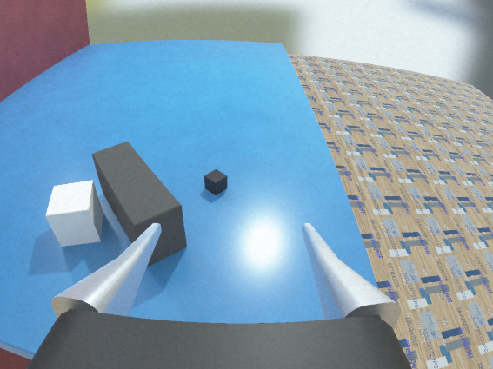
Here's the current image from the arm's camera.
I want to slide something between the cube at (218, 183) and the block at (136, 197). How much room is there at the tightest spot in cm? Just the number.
6.4
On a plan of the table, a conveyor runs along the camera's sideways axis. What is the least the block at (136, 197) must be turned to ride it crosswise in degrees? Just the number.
41
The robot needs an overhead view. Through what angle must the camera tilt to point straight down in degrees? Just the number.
51
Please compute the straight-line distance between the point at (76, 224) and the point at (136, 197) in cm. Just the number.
7.4
